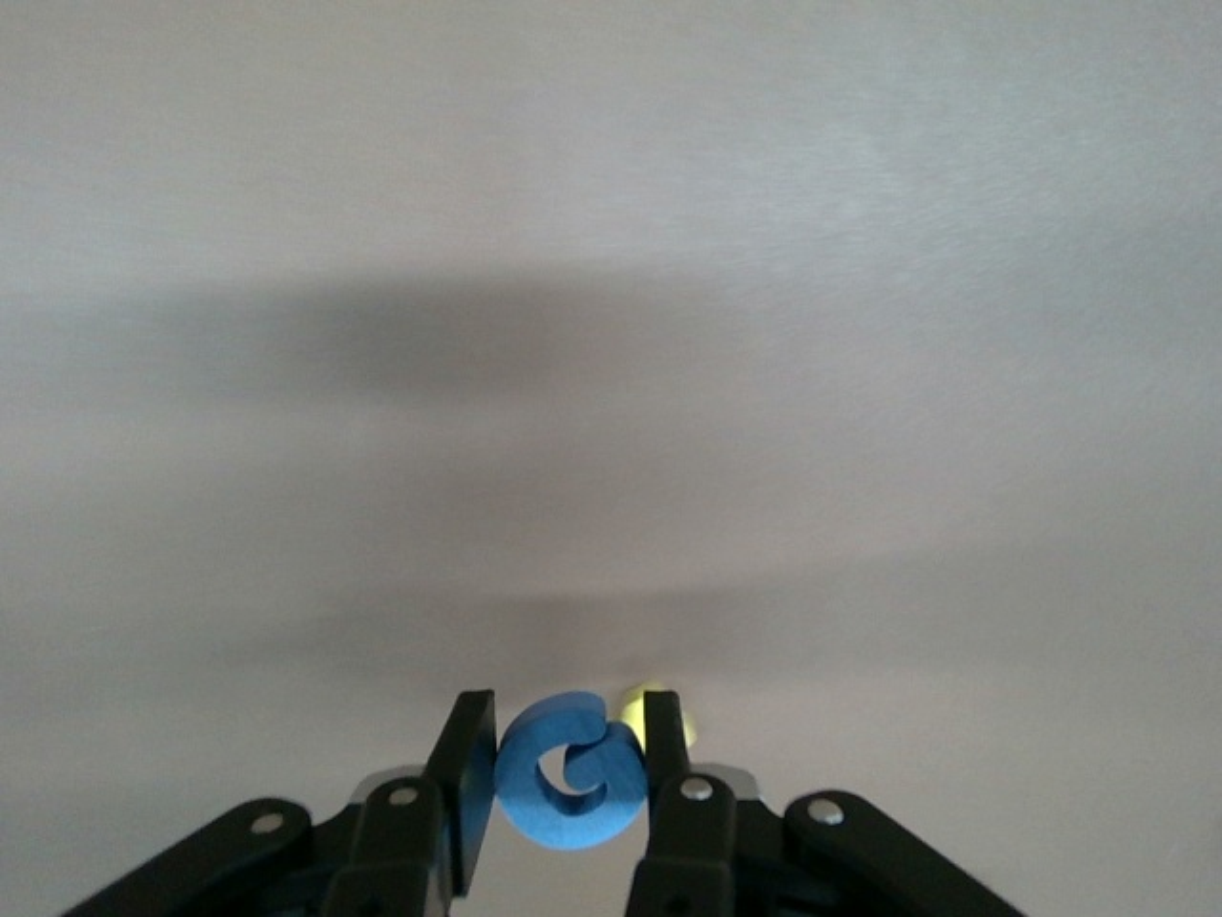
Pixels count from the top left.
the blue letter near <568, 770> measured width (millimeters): 32
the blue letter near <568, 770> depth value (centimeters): 15.2
